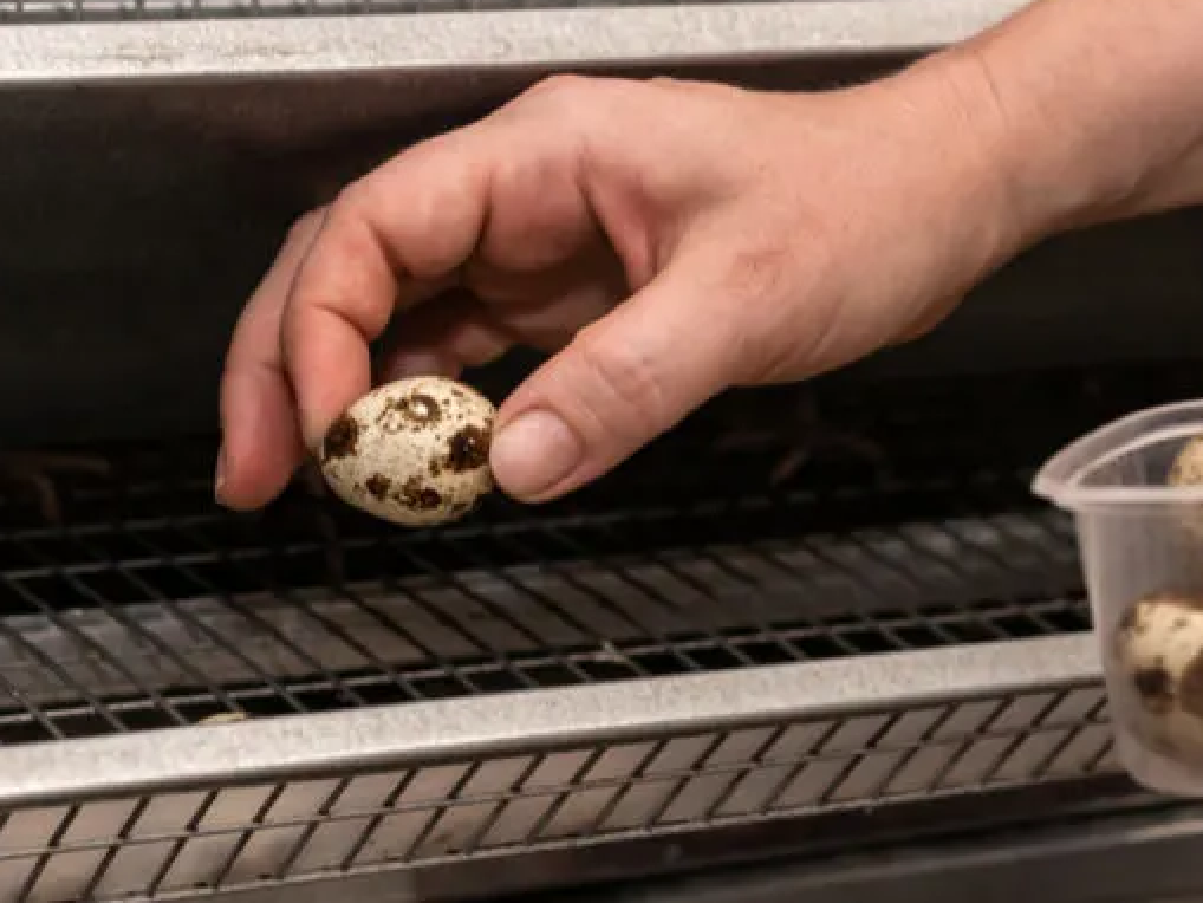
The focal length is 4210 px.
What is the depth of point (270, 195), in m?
0.808
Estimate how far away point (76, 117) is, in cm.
77.5
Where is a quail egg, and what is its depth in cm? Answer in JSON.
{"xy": [412, 452], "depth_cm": 75.5}
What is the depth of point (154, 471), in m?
0.981
